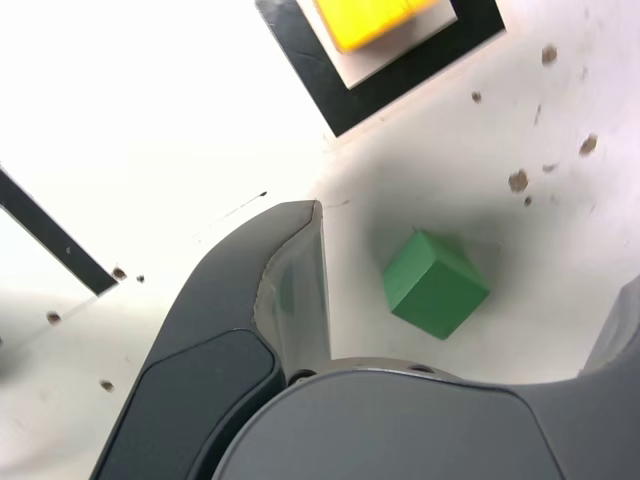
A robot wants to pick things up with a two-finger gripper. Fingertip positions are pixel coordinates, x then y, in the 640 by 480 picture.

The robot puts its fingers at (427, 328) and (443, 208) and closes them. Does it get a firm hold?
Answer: Yes

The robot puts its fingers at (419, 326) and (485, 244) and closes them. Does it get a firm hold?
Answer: Yes

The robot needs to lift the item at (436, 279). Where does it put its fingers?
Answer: [[365, 304], [459, 216]]

